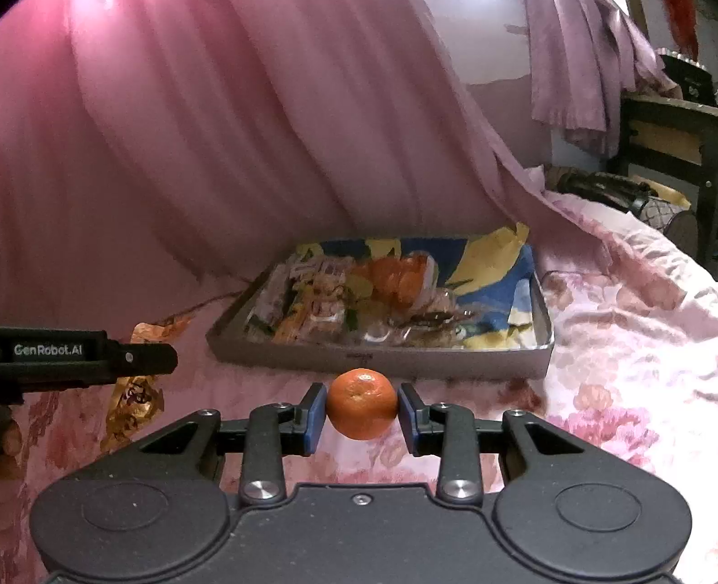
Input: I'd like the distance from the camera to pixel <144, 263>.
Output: 50.1 centimetres
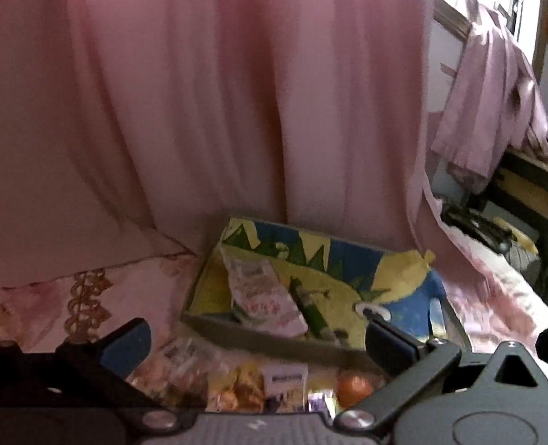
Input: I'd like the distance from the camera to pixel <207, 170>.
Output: 51.1 centimetres
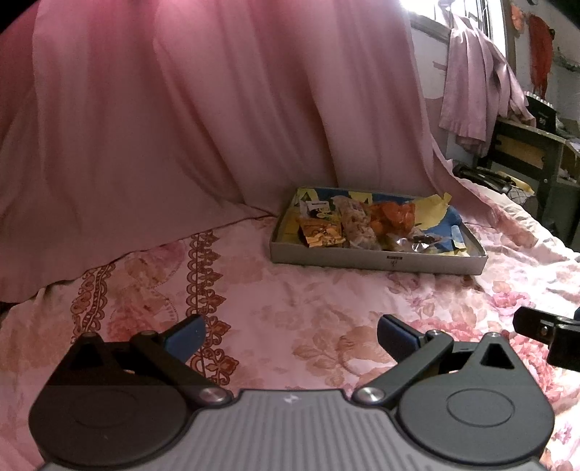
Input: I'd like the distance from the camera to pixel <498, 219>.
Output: 46.7 centimetres
